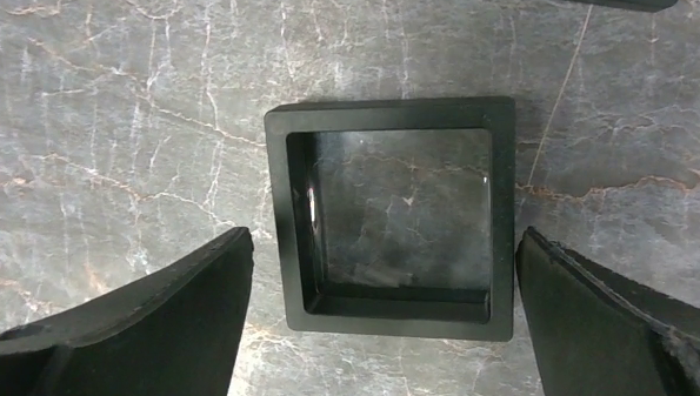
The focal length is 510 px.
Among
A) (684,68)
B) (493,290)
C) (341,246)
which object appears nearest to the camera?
(684,68)

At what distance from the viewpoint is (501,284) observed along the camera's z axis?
15.0 cm

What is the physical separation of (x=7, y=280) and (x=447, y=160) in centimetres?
19.1

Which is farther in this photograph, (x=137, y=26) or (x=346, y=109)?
(x=137, y=26)

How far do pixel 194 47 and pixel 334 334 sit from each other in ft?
0.358

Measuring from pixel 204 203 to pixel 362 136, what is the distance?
6.4cm

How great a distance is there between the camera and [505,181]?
14.1 centimetres

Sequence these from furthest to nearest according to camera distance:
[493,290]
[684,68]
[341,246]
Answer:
[341,246] > [493,290] > [684,68]

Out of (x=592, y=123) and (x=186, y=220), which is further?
(x=186, y=220)

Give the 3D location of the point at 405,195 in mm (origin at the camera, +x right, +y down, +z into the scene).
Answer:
(18, -1, 162)

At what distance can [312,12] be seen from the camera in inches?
6.05

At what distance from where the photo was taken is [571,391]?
0.344 feet

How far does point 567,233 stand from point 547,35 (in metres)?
0.058

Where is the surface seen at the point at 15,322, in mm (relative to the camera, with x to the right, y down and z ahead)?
(-142, 53, 229)

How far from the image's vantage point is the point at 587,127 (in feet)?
0.458

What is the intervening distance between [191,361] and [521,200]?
100 millimetres

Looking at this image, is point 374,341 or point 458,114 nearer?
point 458,114

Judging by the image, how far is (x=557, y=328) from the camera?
0.370 feet

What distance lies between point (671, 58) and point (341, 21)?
9.3cm

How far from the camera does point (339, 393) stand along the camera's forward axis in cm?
19.1

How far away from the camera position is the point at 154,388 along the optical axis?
92 millimetres

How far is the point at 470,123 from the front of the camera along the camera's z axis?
139mm

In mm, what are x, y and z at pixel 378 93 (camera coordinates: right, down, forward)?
(9, -32, 155)
